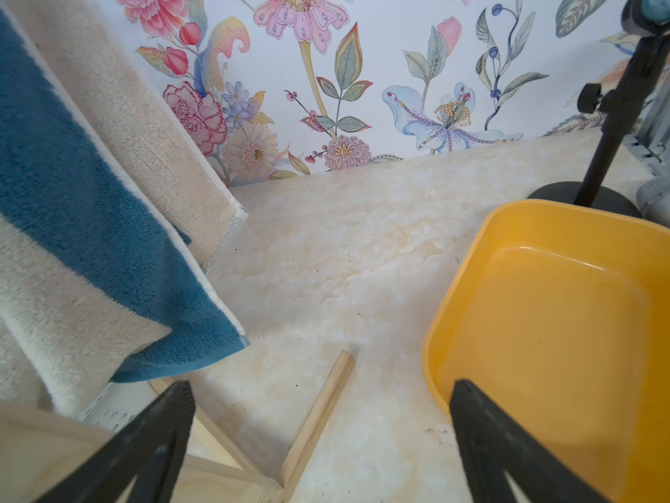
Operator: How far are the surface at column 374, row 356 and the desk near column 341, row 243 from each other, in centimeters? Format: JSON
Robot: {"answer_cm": 17.1}
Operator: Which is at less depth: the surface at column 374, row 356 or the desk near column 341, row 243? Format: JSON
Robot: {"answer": "surface at column 374, row 356"}
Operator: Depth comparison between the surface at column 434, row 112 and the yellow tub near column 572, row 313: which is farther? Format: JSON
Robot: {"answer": "surface at column 434, row 112"}
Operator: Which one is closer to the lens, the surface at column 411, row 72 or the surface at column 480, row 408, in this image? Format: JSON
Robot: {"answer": "surface at column 480, row 408"}
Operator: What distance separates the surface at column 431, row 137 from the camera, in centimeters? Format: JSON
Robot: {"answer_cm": 49.9}
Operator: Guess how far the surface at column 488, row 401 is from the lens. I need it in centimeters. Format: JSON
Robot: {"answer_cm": 8.5}
